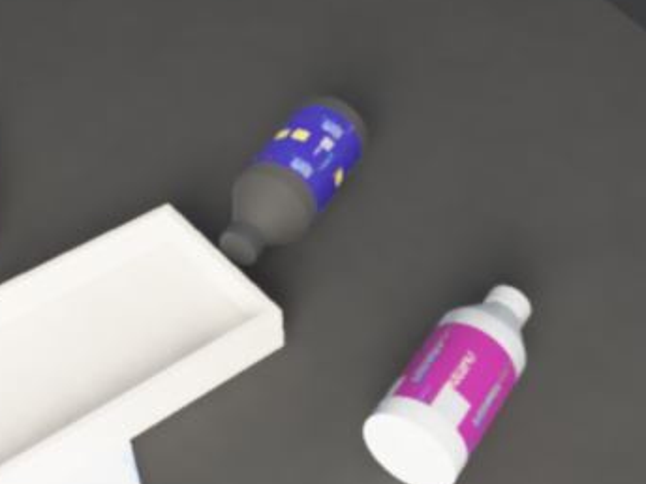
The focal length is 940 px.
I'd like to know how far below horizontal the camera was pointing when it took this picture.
43°
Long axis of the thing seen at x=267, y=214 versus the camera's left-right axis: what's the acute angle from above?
64°
